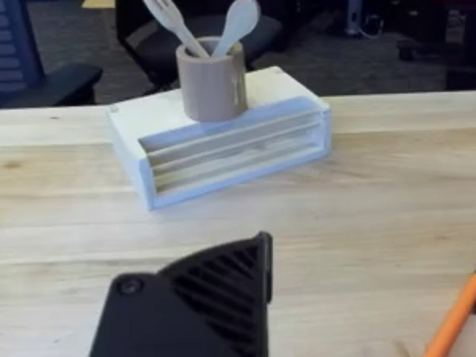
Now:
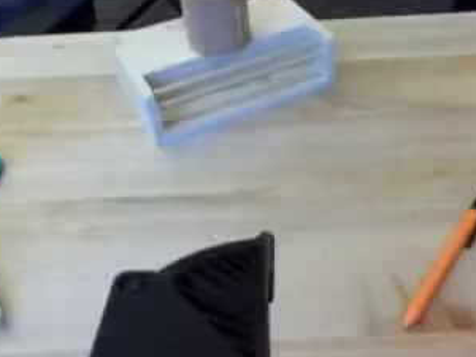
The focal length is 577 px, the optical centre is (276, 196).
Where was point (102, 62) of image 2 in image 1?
[98, 132]
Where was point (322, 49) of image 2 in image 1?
[319, 120]
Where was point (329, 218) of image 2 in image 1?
[327, 282]
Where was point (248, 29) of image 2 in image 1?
[244, 98]
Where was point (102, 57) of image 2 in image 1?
[98, 128]
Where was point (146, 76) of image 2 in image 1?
[141, 140]
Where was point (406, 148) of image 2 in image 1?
[406, 214]
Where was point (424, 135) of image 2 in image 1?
[423, 202]
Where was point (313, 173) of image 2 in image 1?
[310, 237]
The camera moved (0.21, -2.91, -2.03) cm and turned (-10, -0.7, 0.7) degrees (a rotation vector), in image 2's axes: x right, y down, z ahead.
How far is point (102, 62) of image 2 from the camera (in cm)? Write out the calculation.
Same point in image 1: (98, 132)
Lens distortion: small
With the camera's turn undone = (98, 132) rotated by (10, 0.7, -0.7) degrees = (98, 30)
Disparity in y = 30 - 62 = -32 px
Pixels from centre = 30 - 196 = -166 px
Depth = (focal length × move down - pixels from centre × move ahead) / disparity = (577 × (-2.91) - (-166) × (-2.03)) / (-32) = (-1679.07 - 336.98) / (-32) = -2016.05 / (-32) = 63.0 cm
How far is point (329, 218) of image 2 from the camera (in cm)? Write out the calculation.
Same point in image 1: (327, 282)
Lens distortion: small
With the camera's turn undone = (327, 282) rotated by (10, 0.7, -0.7) degrees = (334, 180)
Disparity in y = 180 - 218 = -38 px
Pixels from centre = 180 - 196 = -16 px
Depth = (focal length × move down - pixels from centre × move ahead) / disparity = (577 × (-2.91) - (-16) × (-2.03)) / (-38) = (-1679.07 - 32.48) / (-38) = -1711.55 / (-38) = 45.0 cm
